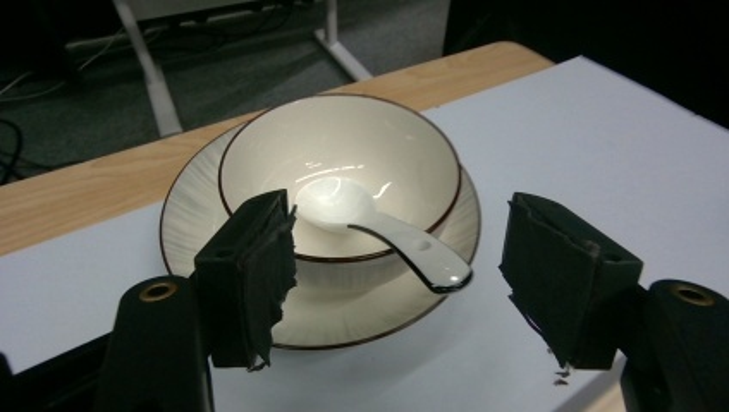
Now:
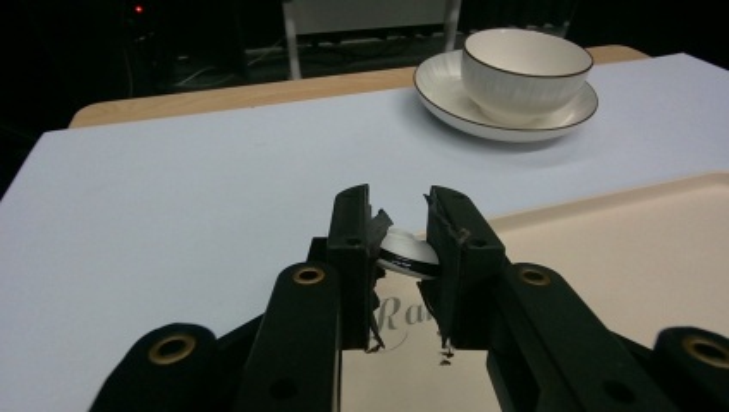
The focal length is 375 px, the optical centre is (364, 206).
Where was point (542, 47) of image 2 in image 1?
[384, 121]
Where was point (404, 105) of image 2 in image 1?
hidden
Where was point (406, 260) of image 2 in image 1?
moved
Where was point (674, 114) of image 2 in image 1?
[590, 178]
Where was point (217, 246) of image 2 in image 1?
out of view
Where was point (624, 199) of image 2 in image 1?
out of view
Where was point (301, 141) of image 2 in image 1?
out of view
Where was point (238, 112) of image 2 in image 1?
out of view
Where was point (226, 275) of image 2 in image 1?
out of view
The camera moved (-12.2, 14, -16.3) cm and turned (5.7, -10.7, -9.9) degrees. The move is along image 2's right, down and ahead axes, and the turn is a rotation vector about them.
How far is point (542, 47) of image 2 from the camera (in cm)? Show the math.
Same point in image 1: (384, 121)
Lens distortion: small
With the camera's turn undone = (384, 121) rotated by (-5.7, 10.7, 9.9) degrees = (466, 168)
Shift in y = 168 - 47 = 121 px
Pixels from centre = 168 - 206 = -38 px
Depth = (focal length × move down - pixels from centre × move ahead) / shift = (375 × 14 - (-38) × (-16.3)) / 121 = (5250 - 619.4) / 121 = 4630.6 / 121 = 38.3 cm
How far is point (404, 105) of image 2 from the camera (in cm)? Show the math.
Same point in image 1: hidden, so can't triangulate
Estimated depth ≈ 41.0 cm
